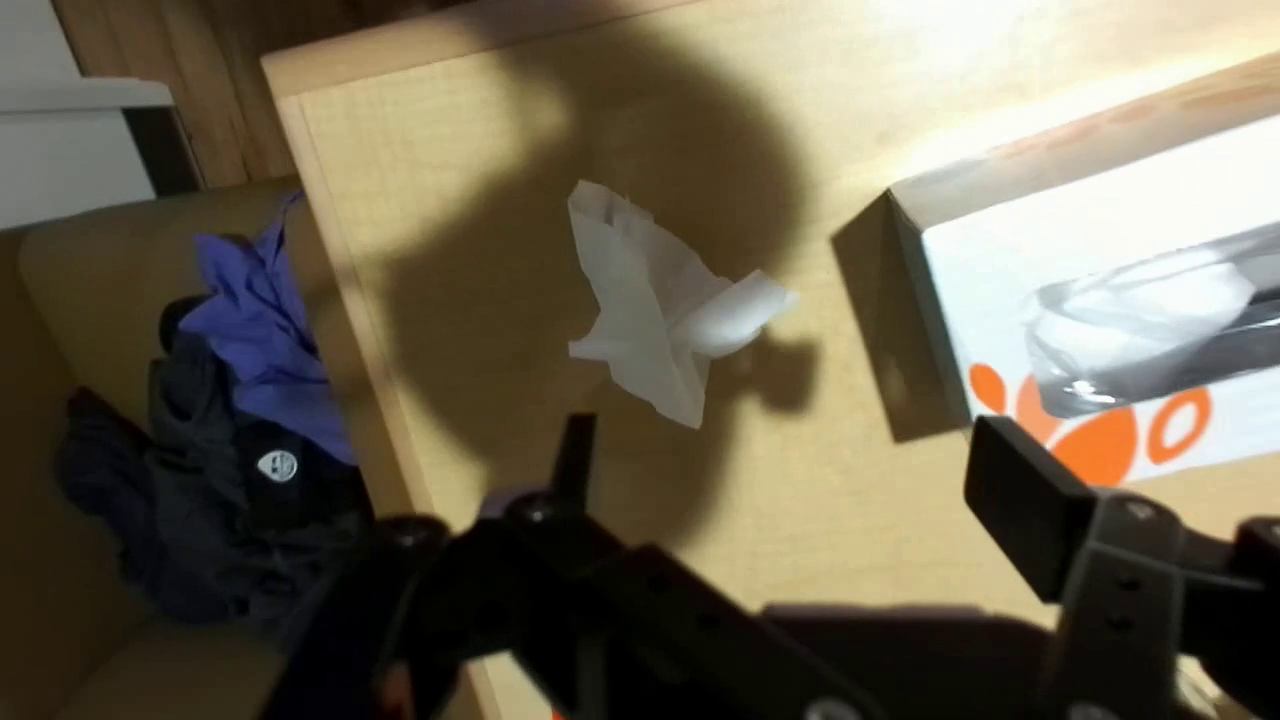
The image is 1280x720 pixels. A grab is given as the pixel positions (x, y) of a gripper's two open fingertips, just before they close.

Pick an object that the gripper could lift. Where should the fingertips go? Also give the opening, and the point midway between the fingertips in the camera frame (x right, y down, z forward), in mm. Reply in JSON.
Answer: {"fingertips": [[614, 399], [686, 222]], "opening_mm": 84, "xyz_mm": [1, -19, 303]}

